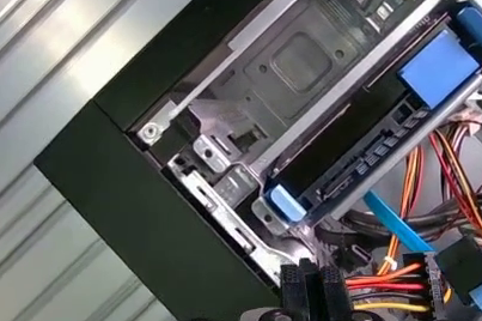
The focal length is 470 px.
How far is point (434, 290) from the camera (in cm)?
17.3
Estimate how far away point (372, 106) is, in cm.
19.7
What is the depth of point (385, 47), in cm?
19.5
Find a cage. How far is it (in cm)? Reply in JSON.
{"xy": [294, 67], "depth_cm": 34.8}
